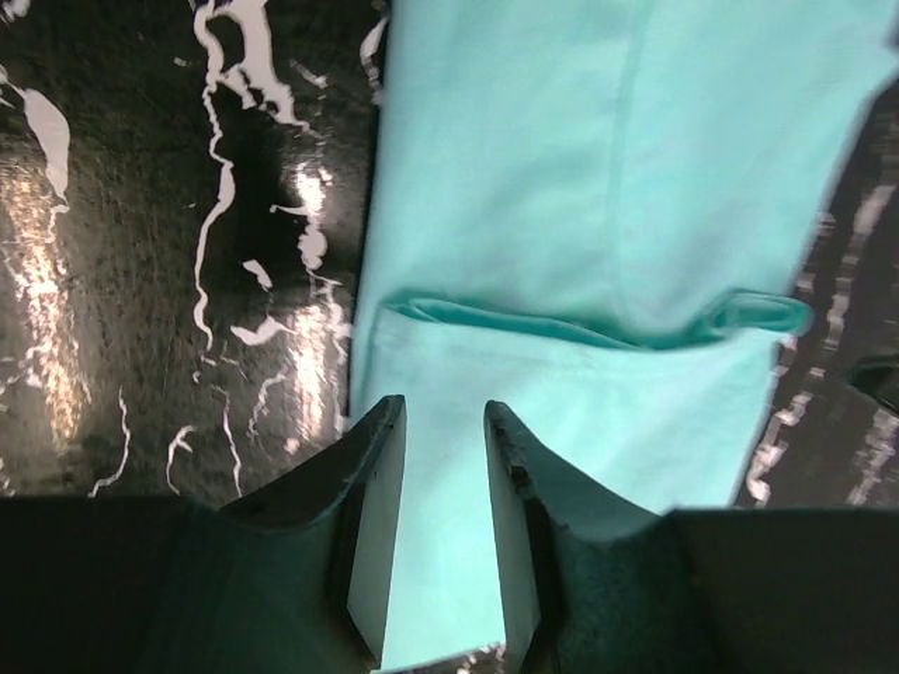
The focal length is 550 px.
Input: How far ahead of the fingertips is the teal cloth at (604, 179), measured along the gripper's pointing direction, in centimeters? Round it. Format: JSON
Output: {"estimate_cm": 10}
Input: Is the arm lined up on the teal cloth at (604, 179), give or take 3.3 cm? Format: JSON
Output: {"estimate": false}
